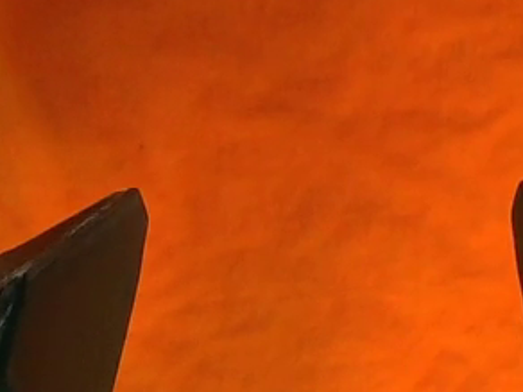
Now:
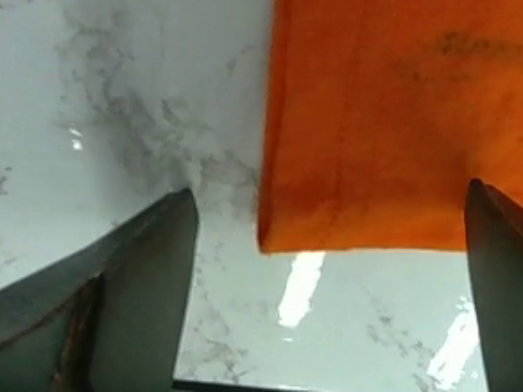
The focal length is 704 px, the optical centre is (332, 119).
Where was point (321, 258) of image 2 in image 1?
out of view
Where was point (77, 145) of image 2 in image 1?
out of view
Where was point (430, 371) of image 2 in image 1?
out of view
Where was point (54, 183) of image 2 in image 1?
out of view
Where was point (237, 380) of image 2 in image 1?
out of view
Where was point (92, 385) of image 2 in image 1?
on the gripper
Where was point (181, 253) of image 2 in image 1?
on the gripper
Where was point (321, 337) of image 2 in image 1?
out of view
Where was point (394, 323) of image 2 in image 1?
out of view
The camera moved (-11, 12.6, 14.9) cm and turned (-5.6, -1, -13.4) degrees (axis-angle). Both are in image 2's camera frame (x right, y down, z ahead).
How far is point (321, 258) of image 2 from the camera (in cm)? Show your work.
In image 1: out of view, so can't triangulate
Depth ≈ 16.4 cm
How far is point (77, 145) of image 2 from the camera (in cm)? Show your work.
In image 1: out of view, so can't triangulate
Depth ≈ 14.0 cm
